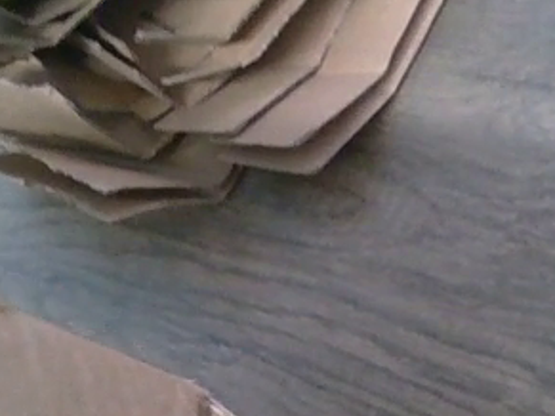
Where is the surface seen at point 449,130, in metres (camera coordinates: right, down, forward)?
(0.069, -0.030, 0.297)

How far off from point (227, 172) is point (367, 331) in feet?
0.366

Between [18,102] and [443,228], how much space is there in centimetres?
20.3

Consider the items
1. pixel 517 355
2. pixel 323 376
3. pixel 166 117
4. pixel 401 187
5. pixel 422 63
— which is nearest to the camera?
pixel 517 355

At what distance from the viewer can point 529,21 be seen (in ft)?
1.004

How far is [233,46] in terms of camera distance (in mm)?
359

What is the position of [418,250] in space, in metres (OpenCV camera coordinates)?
(0.052, 0.016, 0.273)

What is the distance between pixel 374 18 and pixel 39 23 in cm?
16.1

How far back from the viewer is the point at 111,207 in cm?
30.9

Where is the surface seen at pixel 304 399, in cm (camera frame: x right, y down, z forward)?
(1.0, 6.9, 26.4)

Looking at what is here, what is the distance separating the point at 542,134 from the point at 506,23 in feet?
0.206

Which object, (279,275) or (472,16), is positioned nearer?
(279,275)

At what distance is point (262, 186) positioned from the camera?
335 millimetres

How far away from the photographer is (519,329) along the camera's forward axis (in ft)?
0.776

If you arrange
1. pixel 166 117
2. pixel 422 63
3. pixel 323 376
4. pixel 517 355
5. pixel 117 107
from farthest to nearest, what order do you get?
pixel 117 107 → pixel 166 117 → pixel 422 63 → pixel 323 376 → pixel 517 355

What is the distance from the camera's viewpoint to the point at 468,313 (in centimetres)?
24.9

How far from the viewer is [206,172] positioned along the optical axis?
0.349 metres

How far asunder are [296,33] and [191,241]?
0.111m

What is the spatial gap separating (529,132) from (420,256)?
0.062m

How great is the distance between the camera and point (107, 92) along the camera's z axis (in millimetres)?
390

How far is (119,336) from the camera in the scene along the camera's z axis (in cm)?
33.1

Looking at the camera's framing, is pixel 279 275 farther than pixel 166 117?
No

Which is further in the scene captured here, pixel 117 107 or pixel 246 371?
pixel 117 107
